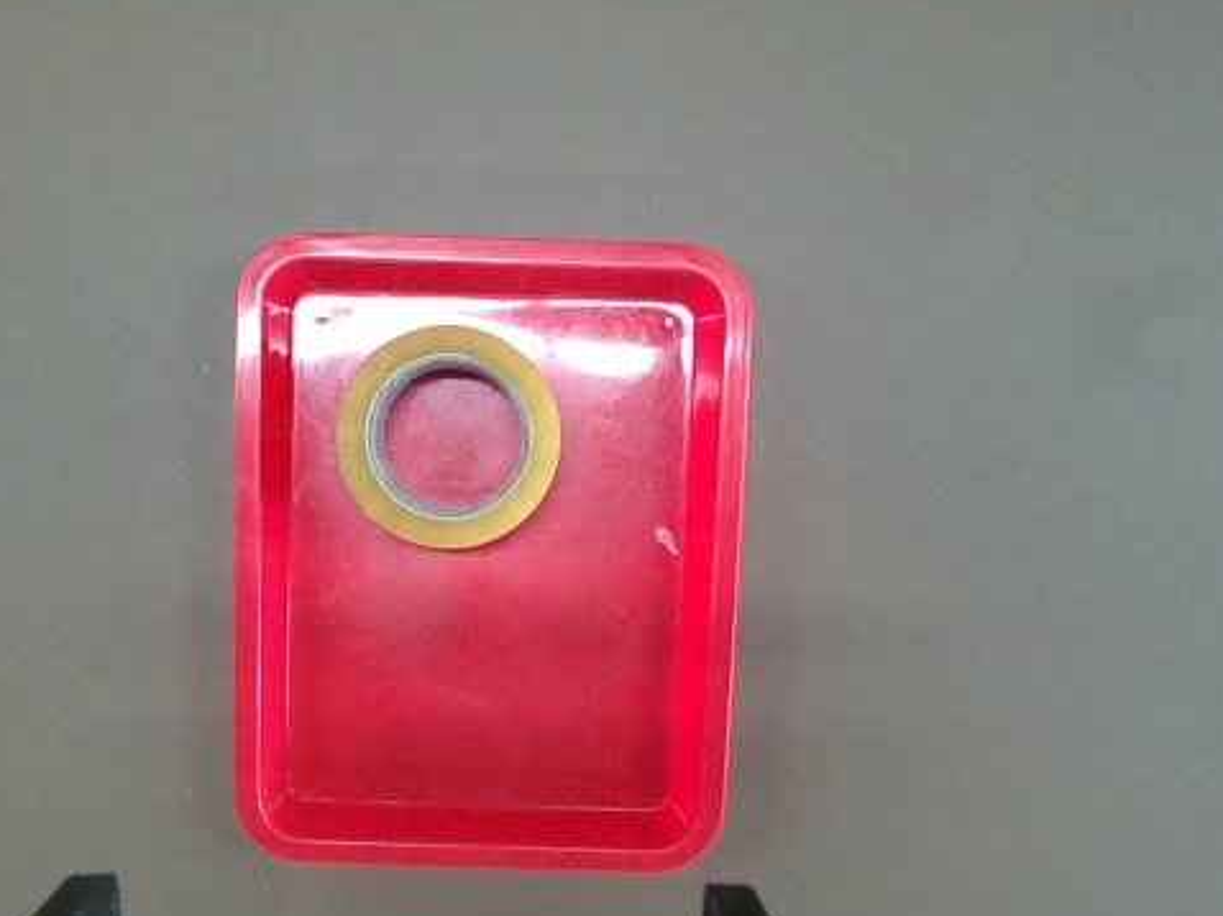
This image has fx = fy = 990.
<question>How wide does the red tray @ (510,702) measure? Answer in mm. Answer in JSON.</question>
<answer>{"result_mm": 262}</answer>
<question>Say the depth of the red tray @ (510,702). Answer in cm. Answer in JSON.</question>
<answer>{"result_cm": 55.6}</answer>
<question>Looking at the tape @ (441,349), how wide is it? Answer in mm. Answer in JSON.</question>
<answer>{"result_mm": 110}</answer>
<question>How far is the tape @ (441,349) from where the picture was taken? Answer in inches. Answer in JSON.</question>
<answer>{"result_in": 19.3}</answer>
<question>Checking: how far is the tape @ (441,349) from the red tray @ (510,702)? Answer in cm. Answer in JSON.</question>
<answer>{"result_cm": 19.9}</answer>
